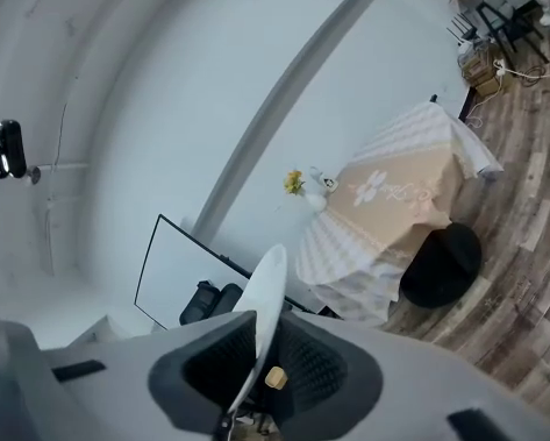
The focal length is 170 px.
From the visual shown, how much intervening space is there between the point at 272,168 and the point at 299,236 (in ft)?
1.794

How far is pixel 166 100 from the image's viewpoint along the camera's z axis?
102.3 centimetres

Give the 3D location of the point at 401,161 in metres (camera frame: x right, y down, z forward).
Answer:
(0.425, -0.199, 0.506)

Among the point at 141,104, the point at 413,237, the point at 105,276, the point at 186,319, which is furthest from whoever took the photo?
the point at 105,276

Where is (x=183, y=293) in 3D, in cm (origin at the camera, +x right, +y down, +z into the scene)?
(-69.5, 55.9, 117.0)

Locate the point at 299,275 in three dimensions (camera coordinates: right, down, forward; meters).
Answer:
(0.112, 0.248, 0.772)

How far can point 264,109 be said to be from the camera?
1.100 metres

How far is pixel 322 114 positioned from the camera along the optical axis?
110.7cm

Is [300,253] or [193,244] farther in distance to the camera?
[193,244]

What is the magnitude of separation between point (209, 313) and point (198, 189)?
2.722 feet

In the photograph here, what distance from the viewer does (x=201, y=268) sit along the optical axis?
1.106 metres

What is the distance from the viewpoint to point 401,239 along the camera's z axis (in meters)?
0.354

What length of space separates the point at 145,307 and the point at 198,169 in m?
1.324

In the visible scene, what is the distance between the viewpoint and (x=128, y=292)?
55.81 inches

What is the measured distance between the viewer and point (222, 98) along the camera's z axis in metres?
1.014

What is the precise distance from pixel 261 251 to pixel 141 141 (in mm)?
1307

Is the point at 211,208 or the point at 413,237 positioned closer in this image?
the point at 413,237

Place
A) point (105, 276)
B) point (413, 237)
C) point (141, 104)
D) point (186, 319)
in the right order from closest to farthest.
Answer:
1. point (413, 237)
2. point (186, 319)
3. point (141, 104)
4. point (105, 276)

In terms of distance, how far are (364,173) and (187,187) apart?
1110 mm

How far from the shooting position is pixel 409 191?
395 millimetres

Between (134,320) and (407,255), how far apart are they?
2.502 meters

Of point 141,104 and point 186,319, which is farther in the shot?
point 141,104

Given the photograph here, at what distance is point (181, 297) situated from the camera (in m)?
1.178
